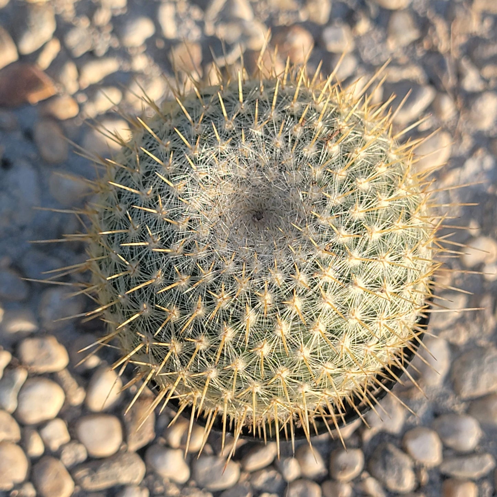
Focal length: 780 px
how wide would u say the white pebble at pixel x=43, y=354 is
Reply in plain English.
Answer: Roughly 1.6 centimetres.
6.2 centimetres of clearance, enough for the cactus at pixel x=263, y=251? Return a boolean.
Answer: false
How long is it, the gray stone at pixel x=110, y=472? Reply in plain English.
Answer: 2.2 centimetres, roughly.
